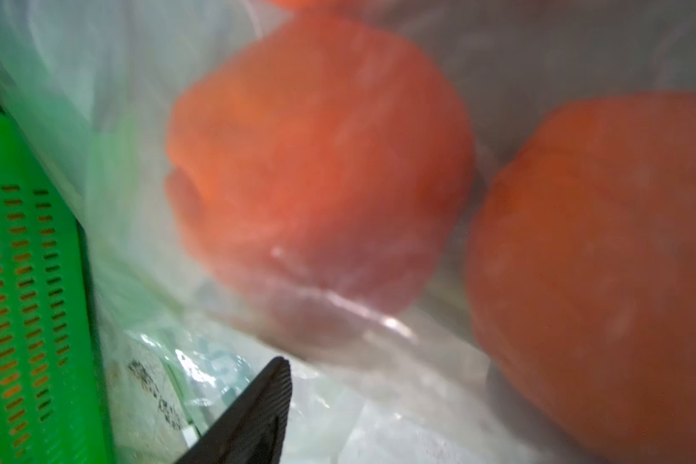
For this image, determine the depth of the green basket @ 44,322. A rough figure will do.
The camera is 7 in from the green basket @ 44,322.
Lateral offset, tool tip to the green basket @ 44,322? A rough figure will do.
Maybe 8 in left.
